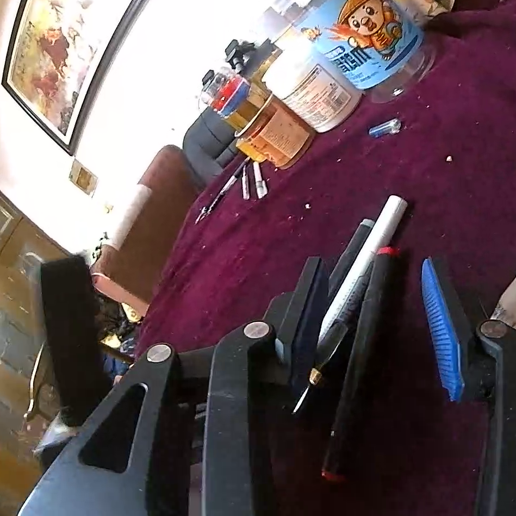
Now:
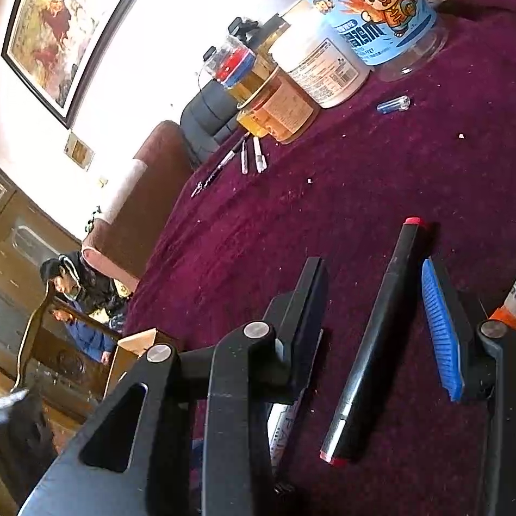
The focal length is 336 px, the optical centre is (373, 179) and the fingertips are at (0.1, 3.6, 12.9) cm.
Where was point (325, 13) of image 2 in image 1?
[313, 41]
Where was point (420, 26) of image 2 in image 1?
[407, 48]
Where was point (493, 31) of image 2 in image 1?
[479, 49]
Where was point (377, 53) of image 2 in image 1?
[367, 77]
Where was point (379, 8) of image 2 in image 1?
[365, 34]
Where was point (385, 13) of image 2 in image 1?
[371, 37]
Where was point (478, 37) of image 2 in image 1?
[465, 55]
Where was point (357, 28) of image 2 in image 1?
[345, 53]
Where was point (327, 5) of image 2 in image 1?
[314, 33]
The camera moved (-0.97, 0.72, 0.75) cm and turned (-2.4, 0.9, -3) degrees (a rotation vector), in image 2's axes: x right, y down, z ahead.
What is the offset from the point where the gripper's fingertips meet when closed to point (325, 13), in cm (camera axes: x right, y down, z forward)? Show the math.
Same point in image 1: (313, 41)
Lens distortion: too large to triangulate
Depth by eye ≈ 29.8 cm
Right of the camera ≈ -4.7 cm
Down from the camera ≈ -16.2 cm
From the fingertips = (right, down, depth) - fingertips = (-4.7, -16.2, 29.8) - (0.1, 3.6, 12.9) = (-4.8, -19.8, 16.9) cm
Between the fingers? no
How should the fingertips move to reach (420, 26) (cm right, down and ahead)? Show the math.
Same point in image 1: (407, 48)
Lens distortion: too large to triangulate
Depth by eye ≈ 30.2 cm
Right of the camera ≈ 4.6 cm
Down from the camera ≈ -14.9 cm
From the fingertips = (right, down, depth) - fingertips = (4.6, -14.9, 30.2) - (0.1, 3.6, 12.9) = (4.5, -18.5, 17.3) cm
Between the fingers? no
